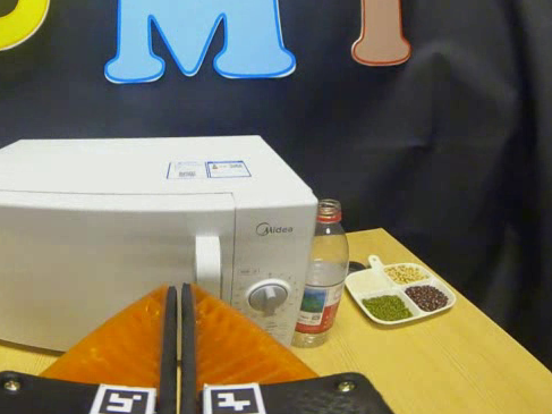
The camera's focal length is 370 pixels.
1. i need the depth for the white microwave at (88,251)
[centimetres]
28.4 centimetres
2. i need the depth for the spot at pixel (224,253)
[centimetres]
31.0 centimetres
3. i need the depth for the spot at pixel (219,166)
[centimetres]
38.8 centimetres
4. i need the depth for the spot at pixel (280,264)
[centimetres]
33.0 centimetres
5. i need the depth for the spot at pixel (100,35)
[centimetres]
54.6 centimetres
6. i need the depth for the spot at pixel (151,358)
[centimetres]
9.5 centimetres
